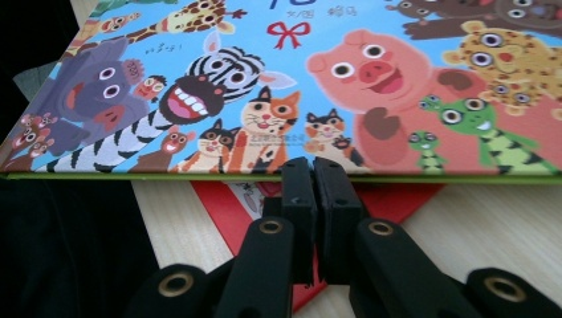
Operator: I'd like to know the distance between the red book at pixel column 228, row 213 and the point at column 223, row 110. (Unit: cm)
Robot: 4.8 cm
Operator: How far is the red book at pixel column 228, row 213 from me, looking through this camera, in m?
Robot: 0.132 m
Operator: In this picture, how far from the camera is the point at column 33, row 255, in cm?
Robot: 19.8 cm
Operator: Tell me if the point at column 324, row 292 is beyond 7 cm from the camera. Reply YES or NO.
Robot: YES
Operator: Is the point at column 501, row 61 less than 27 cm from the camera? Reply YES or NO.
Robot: YES
